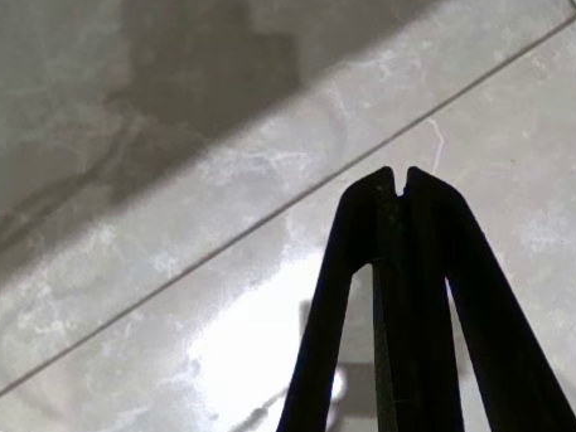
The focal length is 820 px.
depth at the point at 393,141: 27.5 inches
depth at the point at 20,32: 28.8 inches
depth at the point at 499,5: 28.2 inches
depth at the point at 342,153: 27.6 inches
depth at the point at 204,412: 26.2 inches
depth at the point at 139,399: 26.4 inches
